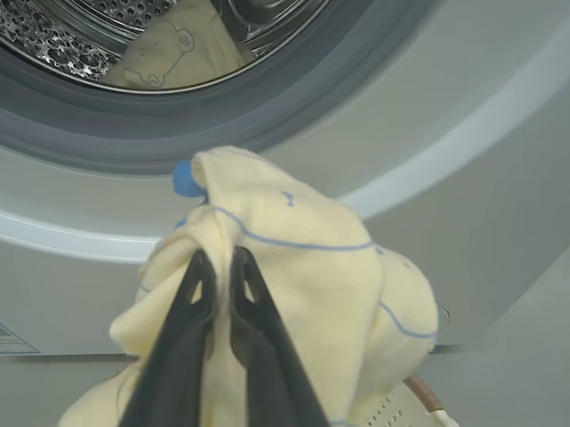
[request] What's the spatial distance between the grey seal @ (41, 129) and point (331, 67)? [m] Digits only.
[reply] 0.173
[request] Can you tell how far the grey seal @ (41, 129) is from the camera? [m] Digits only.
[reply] 0.204
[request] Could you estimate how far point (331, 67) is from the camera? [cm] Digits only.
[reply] 20.2
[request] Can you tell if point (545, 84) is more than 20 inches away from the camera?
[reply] no
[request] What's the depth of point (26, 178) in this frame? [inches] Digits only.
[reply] 9.0
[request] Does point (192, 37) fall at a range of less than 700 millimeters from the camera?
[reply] yes
